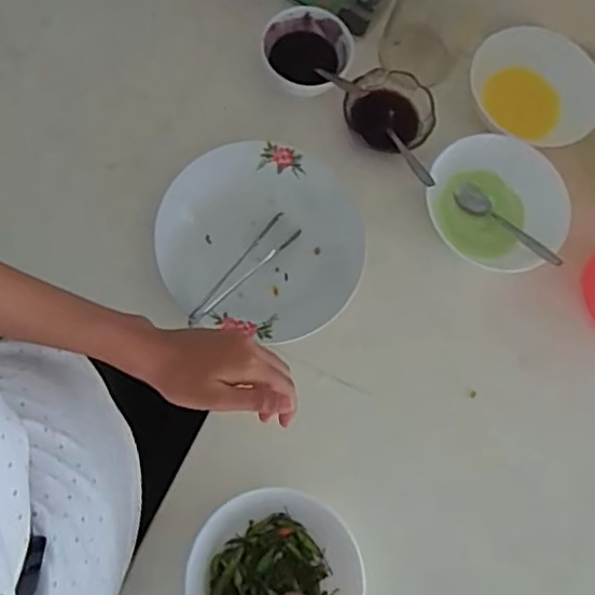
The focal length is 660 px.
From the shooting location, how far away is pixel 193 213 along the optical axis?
0.658 m

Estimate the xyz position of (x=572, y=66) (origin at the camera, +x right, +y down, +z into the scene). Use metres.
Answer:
(0.291, -0.250, 0.706)

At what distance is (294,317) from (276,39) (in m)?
0.303

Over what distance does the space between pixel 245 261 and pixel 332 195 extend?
11.5 centimetres

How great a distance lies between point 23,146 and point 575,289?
1.899 ft

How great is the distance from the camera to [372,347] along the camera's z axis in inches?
26.24

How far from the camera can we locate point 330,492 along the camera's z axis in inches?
25.62

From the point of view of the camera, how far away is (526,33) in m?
0.712

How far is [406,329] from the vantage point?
2.203 ft

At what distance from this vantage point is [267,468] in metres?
0.648

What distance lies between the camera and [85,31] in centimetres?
71.3

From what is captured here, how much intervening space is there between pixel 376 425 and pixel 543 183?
297mm

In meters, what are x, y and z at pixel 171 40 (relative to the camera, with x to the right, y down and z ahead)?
(-0.143, -0.294, 0.721)

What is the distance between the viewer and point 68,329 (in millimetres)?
450

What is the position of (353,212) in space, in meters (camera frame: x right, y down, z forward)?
(0.055, -0.091, 0.681)

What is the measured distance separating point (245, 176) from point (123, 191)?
0.126 meters

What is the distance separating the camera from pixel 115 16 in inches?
28.39
